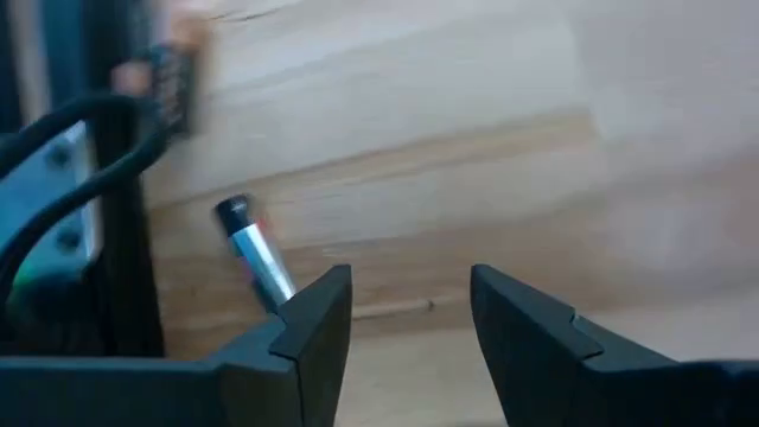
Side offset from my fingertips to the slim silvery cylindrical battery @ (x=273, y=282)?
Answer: Left by 5.1 cm
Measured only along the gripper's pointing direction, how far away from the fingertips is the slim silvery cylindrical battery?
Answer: Approx. 3.0 cm
